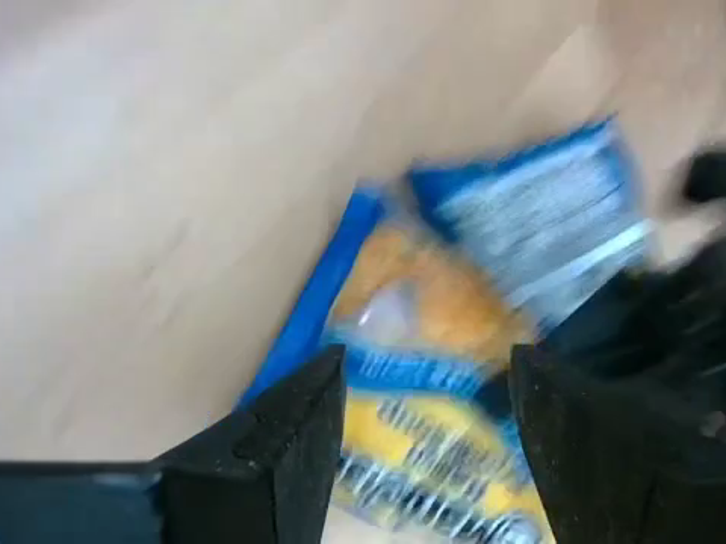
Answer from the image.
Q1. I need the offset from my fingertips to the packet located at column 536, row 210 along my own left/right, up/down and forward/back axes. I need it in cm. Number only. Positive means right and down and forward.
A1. [5.6, -1.1, 11.0]

